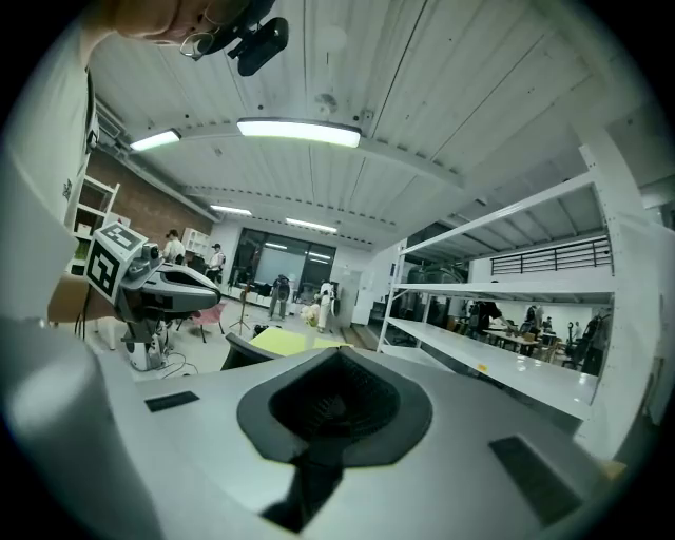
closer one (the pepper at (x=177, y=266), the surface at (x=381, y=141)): Not found
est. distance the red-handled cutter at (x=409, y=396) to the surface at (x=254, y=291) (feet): No red-handled cutter visible
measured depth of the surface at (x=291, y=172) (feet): 7.8
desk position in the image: (x=280, y=340)
